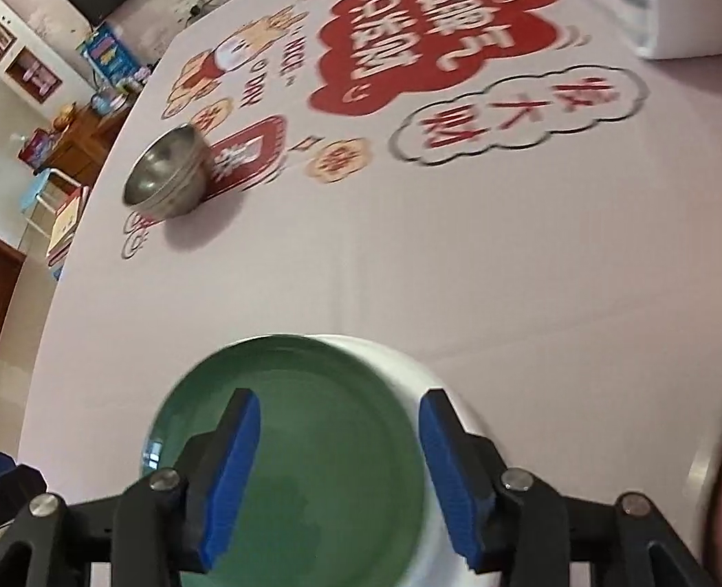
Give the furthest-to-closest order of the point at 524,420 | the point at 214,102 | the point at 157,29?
the point at 157,29 → the point at 214,102 → the point at 524,420

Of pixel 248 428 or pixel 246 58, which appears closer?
pixel 248 428

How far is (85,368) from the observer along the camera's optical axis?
0.378m

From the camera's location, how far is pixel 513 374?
0.703 ft

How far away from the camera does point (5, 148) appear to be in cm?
247.0

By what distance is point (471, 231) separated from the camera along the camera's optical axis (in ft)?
0.868

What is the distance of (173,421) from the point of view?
0.235 m

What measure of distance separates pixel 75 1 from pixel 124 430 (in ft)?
8.215

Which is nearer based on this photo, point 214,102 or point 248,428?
point 248,428

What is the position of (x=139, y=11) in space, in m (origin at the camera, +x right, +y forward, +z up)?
(-1.214, 1.711, 1.581)

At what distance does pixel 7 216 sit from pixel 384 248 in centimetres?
376.2

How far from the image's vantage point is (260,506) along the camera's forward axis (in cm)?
21.7

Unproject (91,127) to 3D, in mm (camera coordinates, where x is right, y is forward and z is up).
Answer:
(-1590, 1986, 992)

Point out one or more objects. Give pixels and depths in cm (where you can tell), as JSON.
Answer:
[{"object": "worktop", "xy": [475, 256], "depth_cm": 25.5}, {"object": "green plate", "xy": [310, 504], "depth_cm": 20.5}, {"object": "small steel bowl", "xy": [166, 172]}]

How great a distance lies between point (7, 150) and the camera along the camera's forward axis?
249.5 cm

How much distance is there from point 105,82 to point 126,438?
2.537 m

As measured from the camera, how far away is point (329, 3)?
1.737ft

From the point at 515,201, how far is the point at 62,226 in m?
1.294
